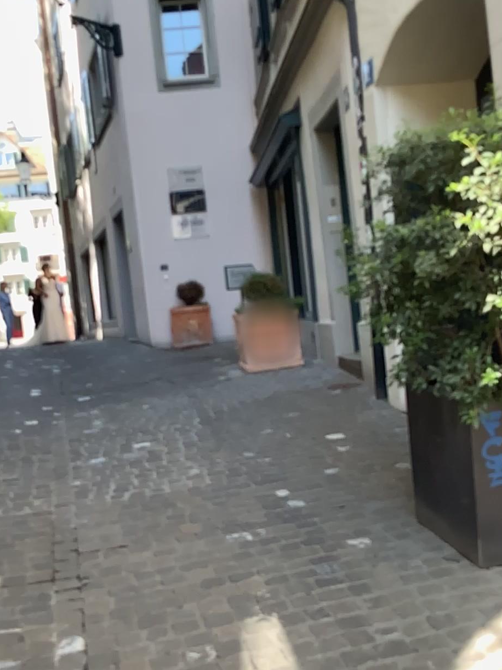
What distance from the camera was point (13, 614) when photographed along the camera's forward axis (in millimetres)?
3055

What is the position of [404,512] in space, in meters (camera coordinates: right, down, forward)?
(0.67, 0.78, 3.77)

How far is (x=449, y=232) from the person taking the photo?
2942mm

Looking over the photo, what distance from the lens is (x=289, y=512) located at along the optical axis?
3.95 m

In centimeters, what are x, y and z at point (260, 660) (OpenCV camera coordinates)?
(3, 99, 258)

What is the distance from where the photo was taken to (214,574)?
3.31 m

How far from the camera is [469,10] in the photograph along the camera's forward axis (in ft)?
14.9

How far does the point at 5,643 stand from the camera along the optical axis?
111 inches

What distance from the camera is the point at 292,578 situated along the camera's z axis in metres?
3.18

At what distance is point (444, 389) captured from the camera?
3.19m

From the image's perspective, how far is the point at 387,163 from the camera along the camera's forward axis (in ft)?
11.3

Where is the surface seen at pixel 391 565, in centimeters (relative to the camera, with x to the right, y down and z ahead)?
(52, 86, 318)
